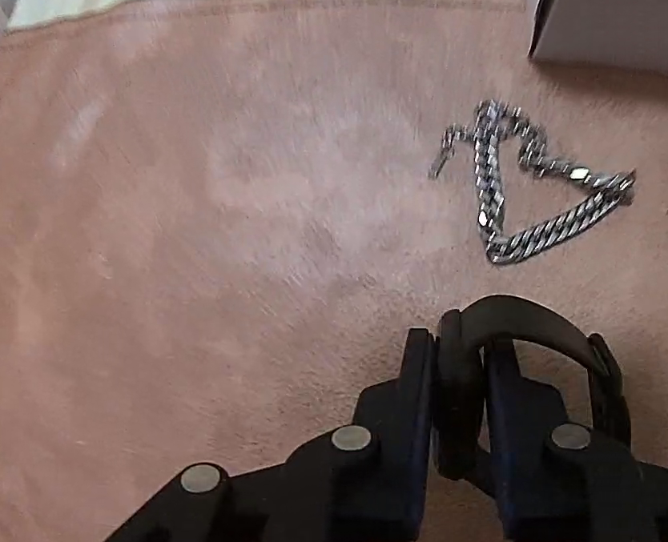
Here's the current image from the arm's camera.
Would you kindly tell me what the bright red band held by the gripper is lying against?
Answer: The band at the gripper is actually black rather than bright red, and it is held between the jaws above the pinkish surface.
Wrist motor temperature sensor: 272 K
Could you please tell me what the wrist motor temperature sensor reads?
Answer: 272 K
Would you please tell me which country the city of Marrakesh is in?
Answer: Morocco
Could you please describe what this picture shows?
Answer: A dark gripper holds a black curved band above a pinkish-brown surface, with a silver-coloured chain lying nearby and part of a box-like object at the top right.
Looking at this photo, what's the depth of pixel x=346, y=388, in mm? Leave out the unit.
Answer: 187
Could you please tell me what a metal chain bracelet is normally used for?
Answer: It is normally worn around the wrist as jewellery.
